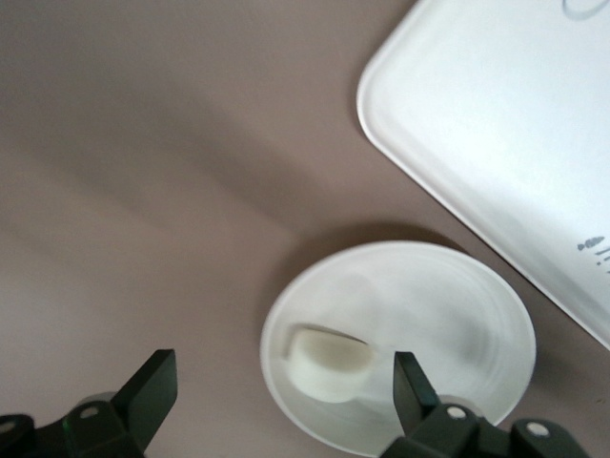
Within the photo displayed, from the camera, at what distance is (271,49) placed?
226 millimetres

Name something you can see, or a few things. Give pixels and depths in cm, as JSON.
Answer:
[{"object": "plate", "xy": [448, 325], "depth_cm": 28.3}, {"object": "bun", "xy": [329, 361], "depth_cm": 30.2}]

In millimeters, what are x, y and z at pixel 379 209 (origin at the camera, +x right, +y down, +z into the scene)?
(50, -16, 258)

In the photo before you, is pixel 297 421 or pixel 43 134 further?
pixel 297 421

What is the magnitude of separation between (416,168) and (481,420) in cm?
16.7

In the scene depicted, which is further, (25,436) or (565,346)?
(565,346)

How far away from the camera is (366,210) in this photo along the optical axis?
10.18 inches

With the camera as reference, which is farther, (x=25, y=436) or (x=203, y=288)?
(x=203, y=288)

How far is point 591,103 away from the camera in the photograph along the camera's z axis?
0.720 feet

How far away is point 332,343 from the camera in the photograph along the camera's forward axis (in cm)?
29.9

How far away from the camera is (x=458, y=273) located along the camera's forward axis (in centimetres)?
25.9

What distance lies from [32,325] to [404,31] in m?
0.38

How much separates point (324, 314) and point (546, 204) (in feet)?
0.57

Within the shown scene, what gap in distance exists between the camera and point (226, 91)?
0.24 m

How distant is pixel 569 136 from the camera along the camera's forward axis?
227mm

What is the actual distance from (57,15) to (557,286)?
0.38 metres

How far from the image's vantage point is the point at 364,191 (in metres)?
0.25

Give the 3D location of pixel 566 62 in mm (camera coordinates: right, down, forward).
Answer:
(150, -99, 213)
